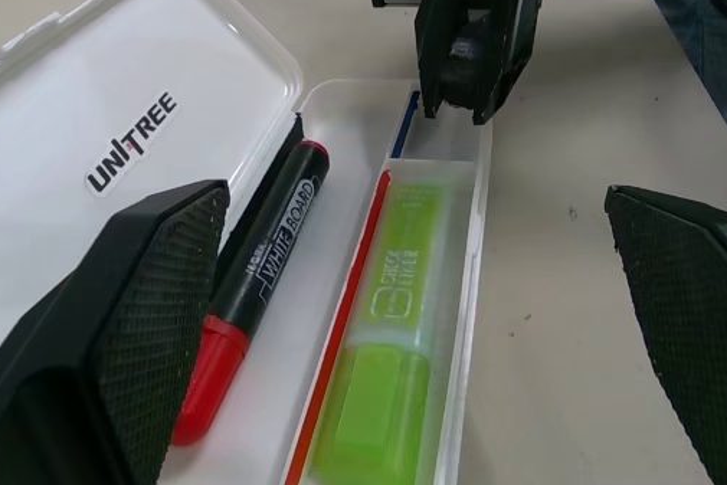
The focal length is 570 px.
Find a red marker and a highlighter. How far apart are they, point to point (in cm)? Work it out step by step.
Red marker: at (248, 278), depth ≈ 19.8 cm
Highlighter: at (390, 357), depth ≈ 17.0 cm
Offset across the image ≈ 5.3 cm
Depth offset = 19.8 - 17.0 = 2.8 cm
Total distance = √(offset across the image² + depth offset²) = √(5.3² + 2.8²) = 6.0 cm
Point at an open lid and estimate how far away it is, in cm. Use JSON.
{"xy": [81, 148], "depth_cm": 19.4}
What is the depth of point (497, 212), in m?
0.229
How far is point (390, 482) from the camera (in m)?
0.146
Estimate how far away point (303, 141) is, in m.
0.257
